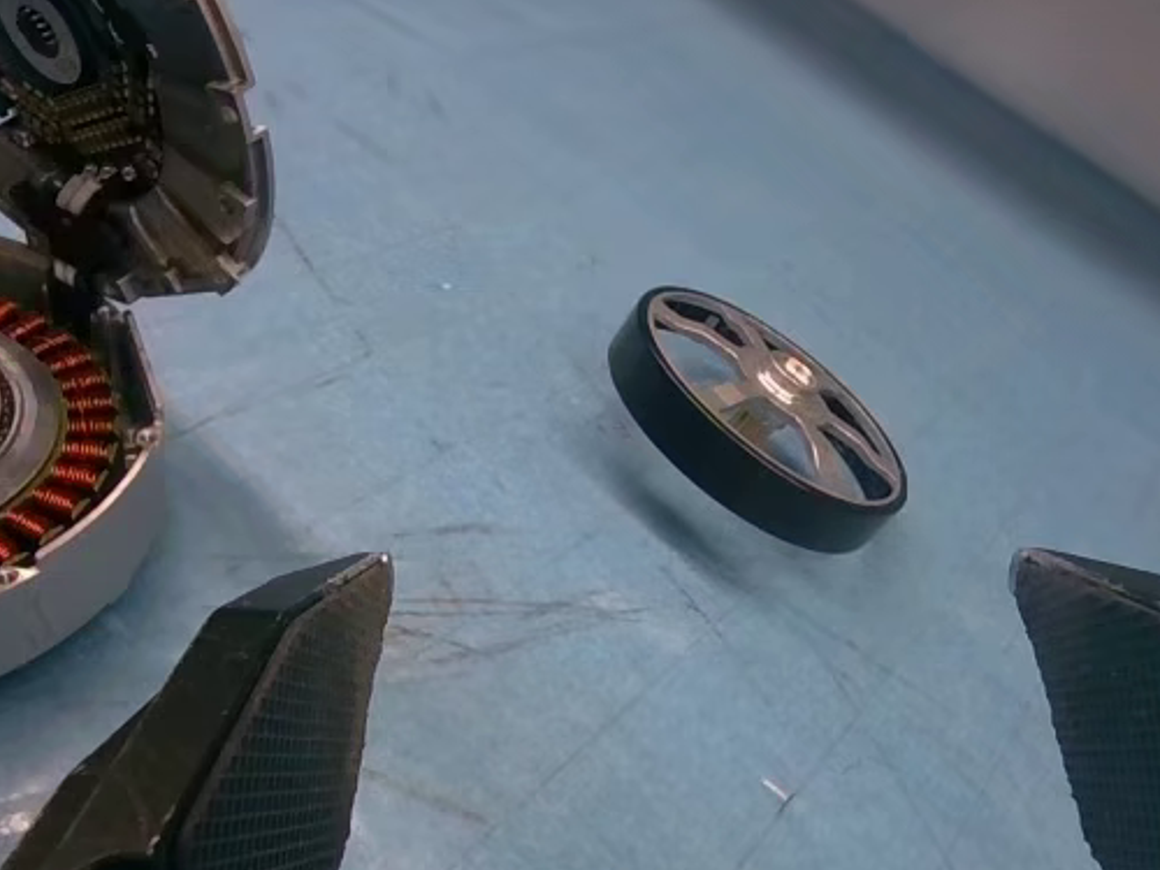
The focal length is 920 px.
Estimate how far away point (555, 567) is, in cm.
21.3
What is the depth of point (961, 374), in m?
0.333
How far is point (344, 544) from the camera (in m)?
0.198
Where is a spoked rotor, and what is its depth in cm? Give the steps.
Pixel: (759, 416)
Endpoints: (627, 319), (880, 522)
Apparent size = sqrt((880 - 627)**2 + (522 - 319)**2) = 324 px
Physical size ~ 7.9 cm
Distance from the camera = focal length * physical size / apparent size = 920 * 7.9 / 324 = 22.4 cm
